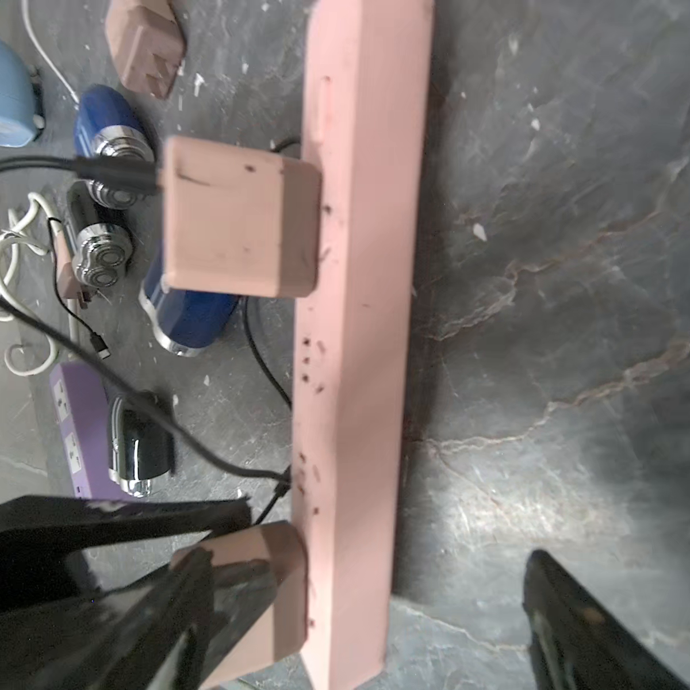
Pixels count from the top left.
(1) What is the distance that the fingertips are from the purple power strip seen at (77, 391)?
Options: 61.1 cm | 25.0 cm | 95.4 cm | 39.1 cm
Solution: 39.1 cm
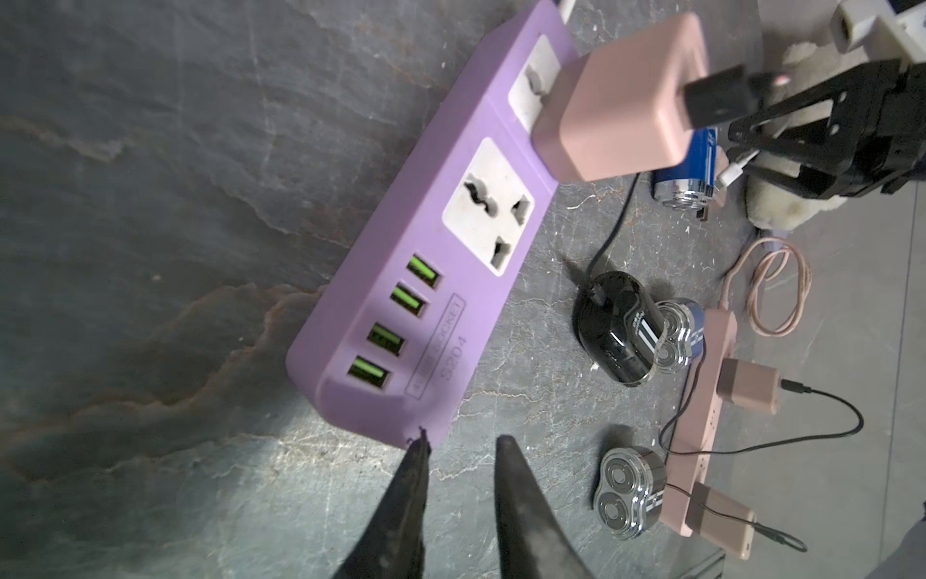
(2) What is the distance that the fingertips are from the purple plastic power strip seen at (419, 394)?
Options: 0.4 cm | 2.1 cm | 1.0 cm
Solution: 2.1 cm
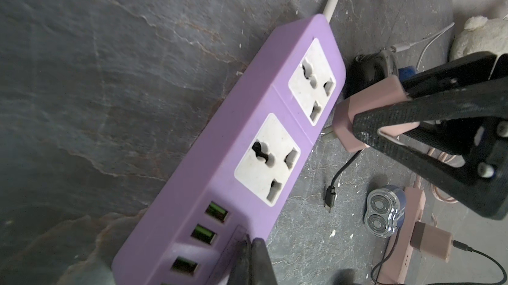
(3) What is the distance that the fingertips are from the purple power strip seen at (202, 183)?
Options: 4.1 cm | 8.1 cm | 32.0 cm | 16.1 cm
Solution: 4.1 cm
